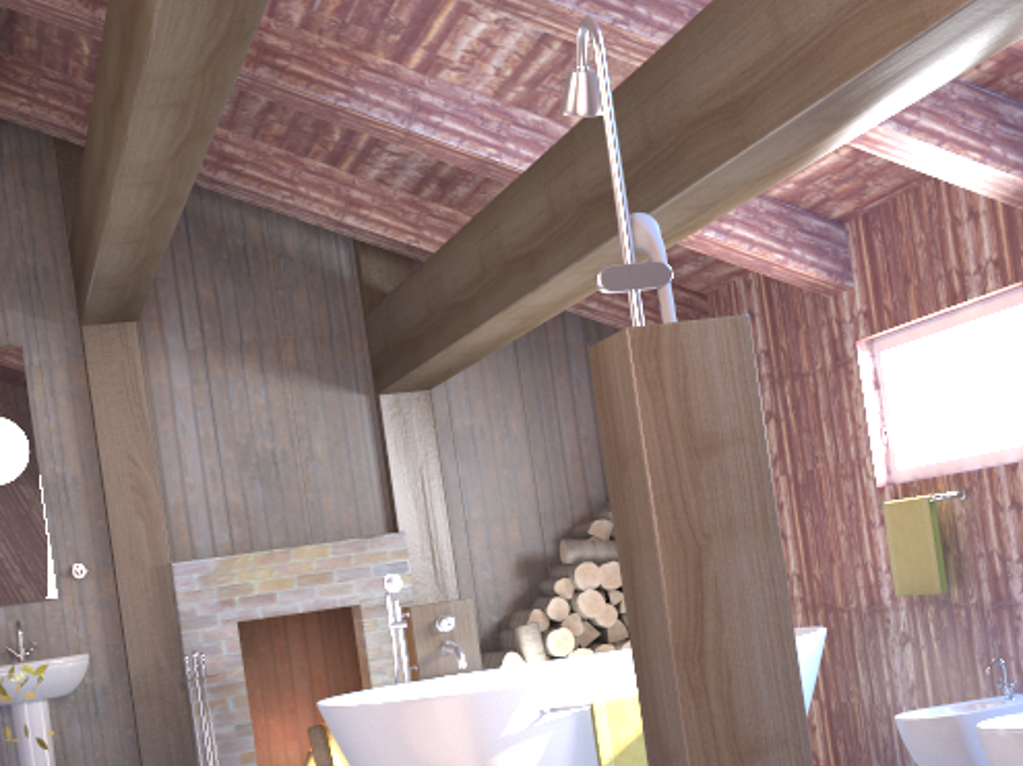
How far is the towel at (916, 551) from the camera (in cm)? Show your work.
Edge pixels: (911, 497), (919, 595)
Physical size ≈ 36.7 cm
Apparent size = √((919 − 911)² + (595 − 497)²) = 98 px
Focal length ≈ 1830 px
Distance from the camera = focal length × physical size ÷ apparent size = 1830 × 36.7 ÷ 98 = 685.3 cm
